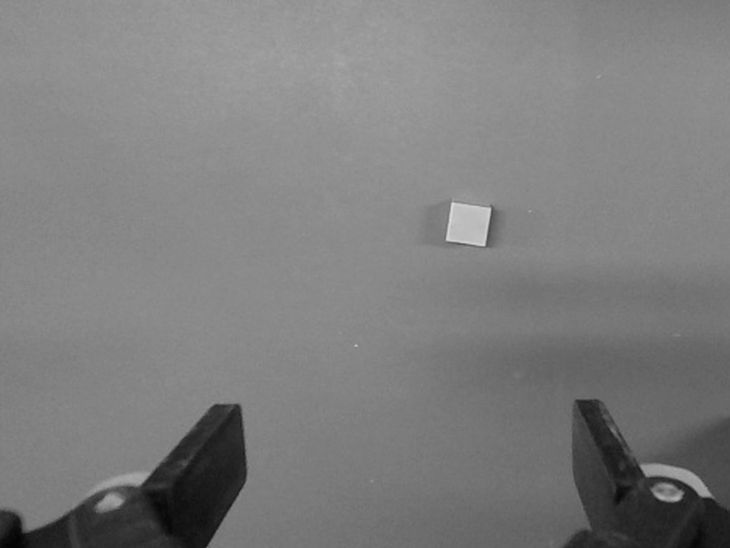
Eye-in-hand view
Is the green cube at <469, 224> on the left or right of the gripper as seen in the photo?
right
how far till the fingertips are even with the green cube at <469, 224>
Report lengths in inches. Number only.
14.5
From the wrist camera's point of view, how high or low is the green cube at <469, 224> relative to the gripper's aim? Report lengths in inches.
1.1 up
